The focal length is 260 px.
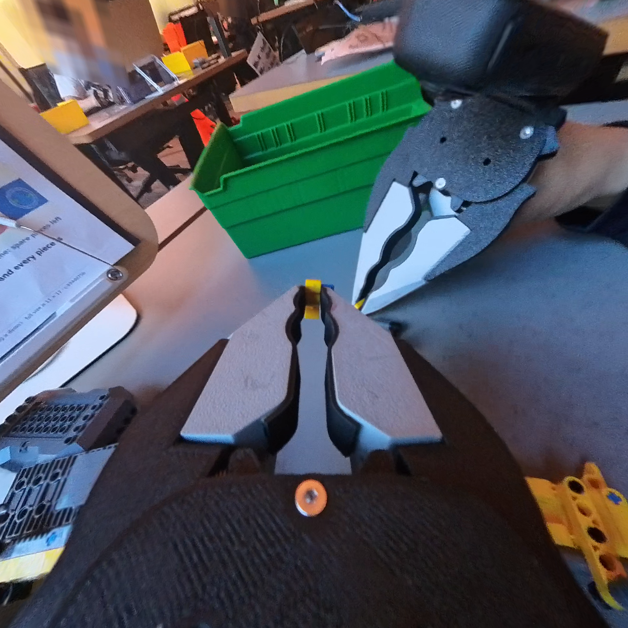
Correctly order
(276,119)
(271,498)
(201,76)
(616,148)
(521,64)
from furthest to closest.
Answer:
(201,76) → (276,119) → (616,148) → (521,64) → (271,498)

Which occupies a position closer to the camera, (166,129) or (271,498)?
(271,498)

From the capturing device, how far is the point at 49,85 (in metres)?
1.891

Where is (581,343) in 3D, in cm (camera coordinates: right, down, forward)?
(17.7, 1.9, 17.5)

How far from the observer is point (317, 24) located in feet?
2.349

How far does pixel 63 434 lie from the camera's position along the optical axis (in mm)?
187

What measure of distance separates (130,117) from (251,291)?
1625 mm

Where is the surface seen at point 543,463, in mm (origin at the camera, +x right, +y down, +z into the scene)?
(124, 81, 143)

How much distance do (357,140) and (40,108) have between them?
136.31 inches

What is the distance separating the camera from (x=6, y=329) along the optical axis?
204 millimetres

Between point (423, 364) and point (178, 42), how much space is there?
18.494 feet

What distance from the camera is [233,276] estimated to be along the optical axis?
0.318 meters

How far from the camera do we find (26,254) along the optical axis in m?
0.218

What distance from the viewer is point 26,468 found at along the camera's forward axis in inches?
6.51

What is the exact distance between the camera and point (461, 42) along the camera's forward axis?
0.082 metres

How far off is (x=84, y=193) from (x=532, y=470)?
0.404m

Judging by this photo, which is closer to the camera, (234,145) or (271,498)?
(271,498)

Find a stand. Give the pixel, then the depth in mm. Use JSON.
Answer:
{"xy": [51, 258], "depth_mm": 226}
